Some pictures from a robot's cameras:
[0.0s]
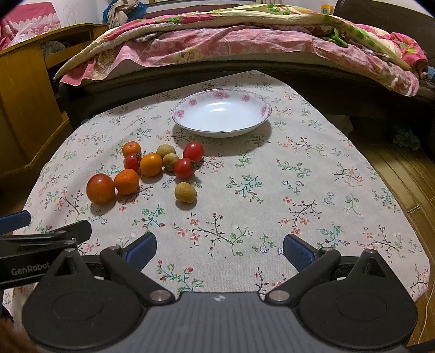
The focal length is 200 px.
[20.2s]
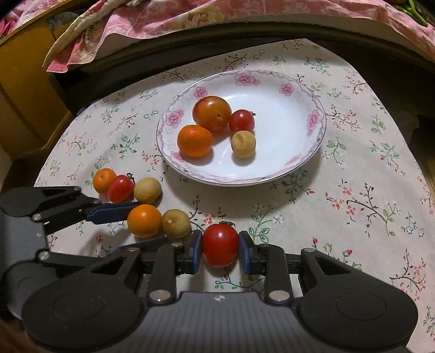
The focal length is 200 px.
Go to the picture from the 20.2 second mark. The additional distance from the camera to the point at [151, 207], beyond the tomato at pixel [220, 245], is 0.05 m.
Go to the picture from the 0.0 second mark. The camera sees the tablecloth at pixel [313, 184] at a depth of 0.26 m.
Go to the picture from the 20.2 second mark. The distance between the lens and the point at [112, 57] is 0.32 m.
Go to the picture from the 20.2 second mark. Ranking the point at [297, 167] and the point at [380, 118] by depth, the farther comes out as the point at [380, 118].
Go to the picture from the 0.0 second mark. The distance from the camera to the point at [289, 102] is 0.43 m.
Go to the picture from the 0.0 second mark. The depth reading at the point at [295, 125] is 0.36 m.
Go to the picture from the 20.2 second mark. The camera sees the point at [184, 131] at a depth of 0.19 m.
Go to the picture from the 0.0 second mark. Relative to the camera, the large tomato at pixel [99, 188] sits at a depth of 0.23 m.
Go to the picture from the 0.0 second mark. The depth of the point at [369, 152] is 0.76 m.
